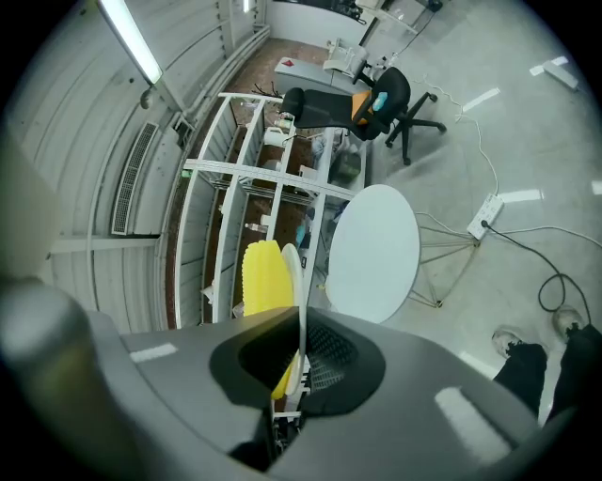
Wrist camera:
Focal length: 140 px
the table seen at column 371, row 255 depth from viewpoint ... 0.41 metres.
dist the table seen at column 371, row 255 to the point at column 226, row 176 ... 1.95 metres.
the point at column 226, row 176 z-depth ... 1.65 metres.
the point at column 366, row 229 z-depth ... 0.46 metres.
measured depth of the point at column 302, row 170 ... 1.53 metres.
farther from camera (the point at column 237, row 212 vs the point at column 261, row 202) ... The point at column 261, row 202.
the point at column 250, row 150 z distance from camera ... 1.42 metres.
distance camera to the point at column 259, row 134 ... 1.53 metres.
